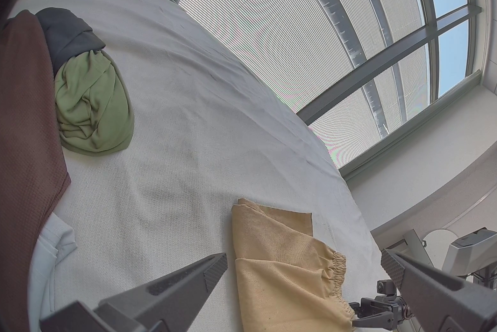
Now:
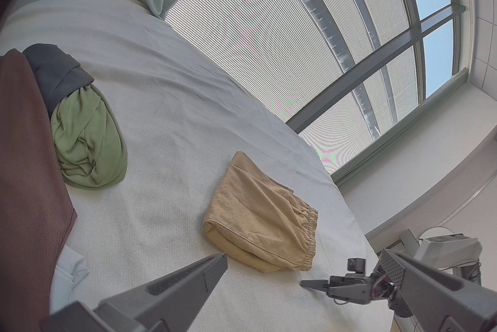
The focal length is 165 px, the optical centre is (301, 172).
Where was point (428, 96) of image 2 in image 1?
[440, 96]
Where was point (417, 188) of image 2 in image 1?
[423, 188]
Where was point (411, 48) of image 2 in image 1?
[425, 46]
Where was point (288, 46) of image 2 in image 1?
[301, 37]
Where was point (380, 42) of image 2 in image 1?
[393, 39]
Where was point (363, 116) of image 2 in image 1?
[372, 113]
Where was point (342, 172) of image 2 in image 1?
[346, 169]
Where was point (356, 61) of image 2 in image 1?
[367, 56]
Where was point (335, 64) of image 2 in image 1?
[345, 59]
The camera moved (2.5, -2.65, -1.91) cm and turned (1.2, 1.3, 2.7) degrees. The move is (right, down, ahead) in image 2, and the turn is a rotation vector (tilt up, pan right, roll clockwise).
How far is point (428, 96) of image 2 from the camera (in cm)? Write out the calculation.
In image 1: (440, 96)
Lens distortion: too large to triangulate
Depth ≈ 182.8 cm
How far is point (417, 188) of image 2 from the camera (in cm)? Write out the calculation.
In image 1: (423, 188)
Lens distortion: too large to triangulate
Depth ≈ 173.4 cm
